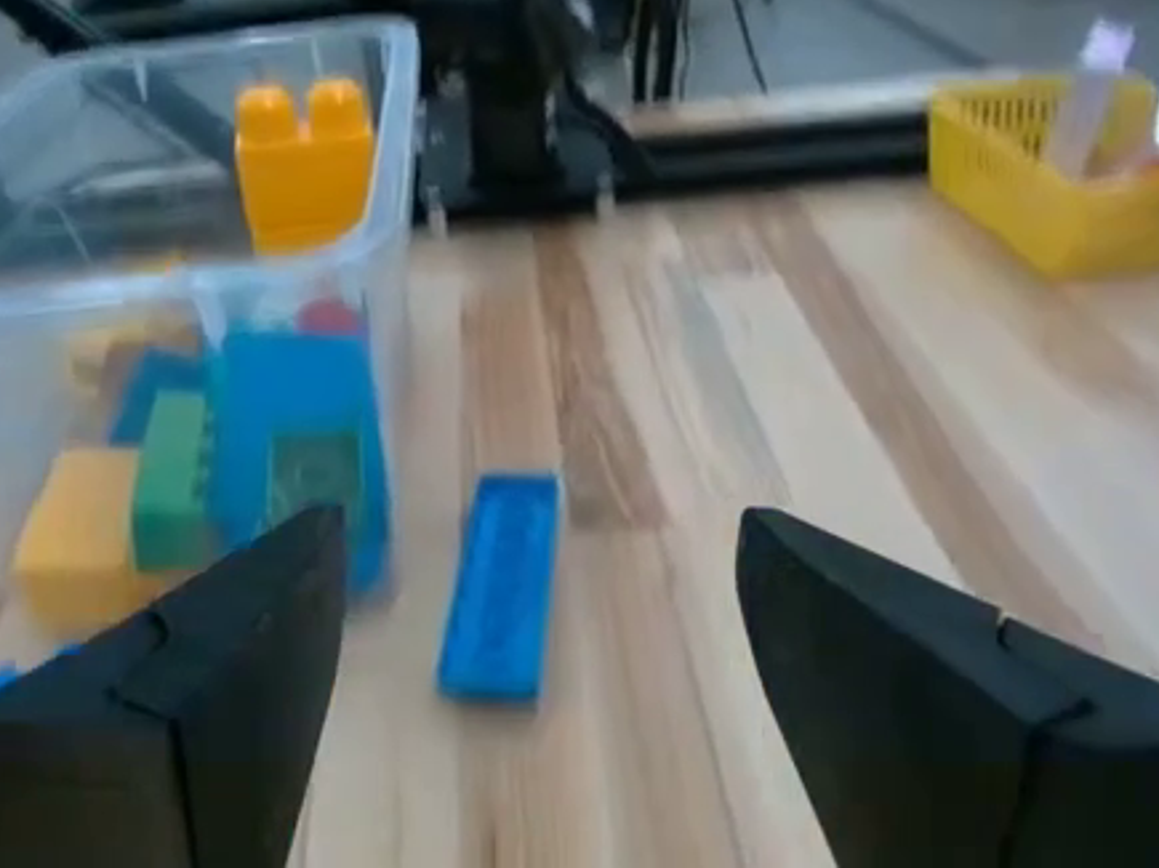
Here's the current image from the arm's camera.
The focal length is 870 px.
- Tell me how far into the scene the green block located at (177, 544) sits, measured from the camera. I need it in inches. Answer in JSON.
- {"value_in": 11.6}
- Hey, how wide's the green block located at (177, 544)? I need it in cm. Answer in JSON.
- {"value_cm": 2.3}
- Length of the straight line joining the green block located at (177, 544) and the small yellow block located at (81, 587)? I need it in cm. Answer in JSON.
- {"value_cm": 4.3}
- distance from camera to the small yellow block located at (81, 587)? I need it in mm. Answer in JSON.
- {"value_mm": 306}
